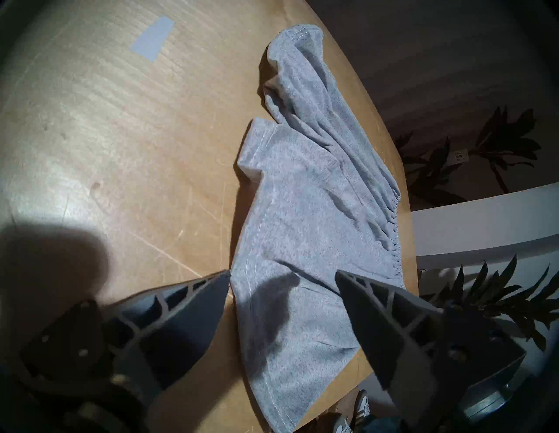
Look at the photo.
The spot at pixel (252, 62) appears at a camera distance of 167mm.
Measured from the camera, the spot at pixel (231, 371) sits behind the spot at pixel (167, 362) by 40mm.
The 3D distance between the spot at pixel (287, 191) and the spot at pixel (252, 62) comes to 116mm.
The estimated depth of the spot at pixel (182, 291) from the camera is 84mm.
Straight-line distance, the spot at pixel (211, 24) to the spot at pixel (244, 267): 177mm.
The z-distance from the camera to the spot at pixel (287, 191) is 157mm.
Measured from the camera, the spot at pixel (244, 267) is 121mm away.
